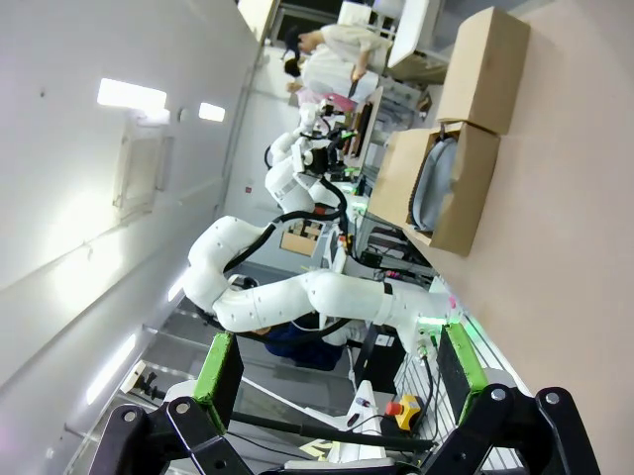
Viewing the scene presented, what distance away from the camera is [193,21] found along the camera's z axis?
2.833 meters

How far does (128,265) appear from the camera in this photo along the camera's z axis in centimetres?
290.8

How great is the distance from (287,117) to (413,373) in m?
4.763

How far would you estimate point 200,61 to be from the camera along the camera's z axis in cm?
331.0

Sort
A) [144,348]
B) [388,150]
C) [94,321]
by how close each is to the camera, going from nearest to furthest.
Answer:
[388,150] < [94,321] < [144,348]

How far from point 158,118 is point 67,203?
1.286 m

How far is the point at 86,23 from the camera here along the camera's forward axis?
60.72 inches

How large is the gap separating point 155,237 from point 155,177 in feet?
2.093

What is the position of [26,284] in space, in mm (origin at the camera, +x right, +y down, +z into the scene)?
(-1700, 230, 1621)

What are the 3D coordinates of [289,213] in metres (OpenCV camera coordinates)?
(-0.083, -0.096, 1.082)

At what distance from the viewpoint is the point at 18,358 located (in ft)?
5.134

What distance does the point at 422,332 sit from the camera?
3.021 ft

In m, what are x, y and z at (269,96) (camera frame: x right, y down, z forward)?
(-0.713, -2.238, 5.109)

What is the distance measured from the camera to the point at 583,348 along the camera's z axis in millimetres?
319

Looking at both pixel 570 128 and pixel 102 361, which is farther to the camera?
pixel 102 361

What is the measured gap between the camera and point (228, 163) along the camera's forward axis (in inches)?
203.93

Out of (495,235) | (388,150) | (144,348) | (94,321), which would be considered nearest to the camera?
(495,235)

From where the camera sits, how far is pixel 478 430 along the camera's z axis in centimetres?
8.1

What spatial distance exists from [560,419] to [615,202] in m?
0.375

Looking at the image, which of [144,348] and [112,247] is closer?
[112,247]

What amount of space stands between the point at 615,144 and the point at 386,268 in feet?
7.553

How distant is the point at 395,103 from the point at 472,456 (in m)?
4.413

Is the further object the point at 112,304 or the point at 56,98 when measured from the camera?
the point at 112,304
